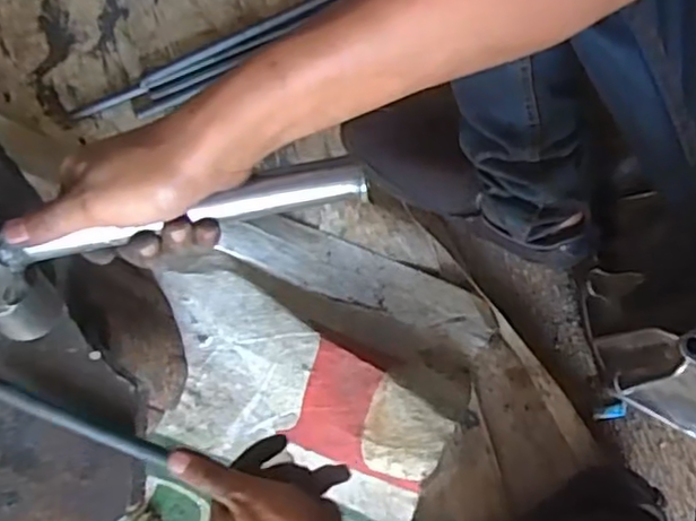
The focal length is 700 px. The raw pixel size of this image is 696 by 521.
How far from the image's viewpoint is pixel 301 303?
0.685 m

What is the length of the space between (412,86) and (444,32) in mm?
34

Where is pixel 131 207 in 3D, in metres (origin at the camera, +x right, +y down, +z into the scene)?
(-0.107, -0.026, 0.354)

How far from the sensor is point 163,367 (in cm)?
63.3

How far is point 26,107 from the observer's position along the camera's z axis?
2.459 ft

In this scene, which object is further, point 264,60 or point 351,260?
point 351,260

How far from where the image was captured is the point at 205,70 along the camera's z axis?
2.451 ft

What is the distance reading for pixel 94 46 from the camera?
0.762m

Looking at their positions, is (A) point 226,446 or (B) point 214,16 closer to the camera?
(A) point 226,446

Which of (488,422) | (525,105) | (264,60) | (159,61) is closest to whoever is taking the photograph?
(264,60)

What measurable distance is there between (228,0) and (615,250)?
0.485m

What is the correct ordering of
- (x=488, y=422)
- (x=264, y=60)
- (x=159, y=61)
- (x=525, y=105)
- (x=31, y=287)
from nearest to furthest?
(x=264, y=60)
(x=31, y=287)
(x=525, y=105)
(x=488, y=422)
(x=159, y=61)

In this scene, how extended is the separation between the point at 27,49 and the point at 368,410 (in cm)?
52.8

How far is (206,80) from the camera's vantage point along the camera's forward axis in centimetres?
74.8

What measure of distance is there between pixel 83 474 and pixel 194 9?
51.3 centimetres

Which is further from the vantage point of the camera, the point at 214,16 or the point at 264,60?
the point at 214,16

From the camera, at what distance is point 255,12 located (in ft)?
2.525

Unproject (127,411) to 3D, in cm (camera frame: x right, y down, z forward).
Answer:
(-14.2, 9.8, 46.4)

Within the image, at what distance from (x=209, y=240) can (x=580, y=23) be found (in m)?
0.229

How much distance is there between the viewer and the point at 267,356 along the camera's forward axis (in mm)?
671

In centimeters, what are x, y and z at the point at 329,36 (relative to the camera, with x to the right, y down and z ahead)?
(-0.9, -10.8, 33.7)

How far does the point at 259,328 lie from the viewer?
674mm

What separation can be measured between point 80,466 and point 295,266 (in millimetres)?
296
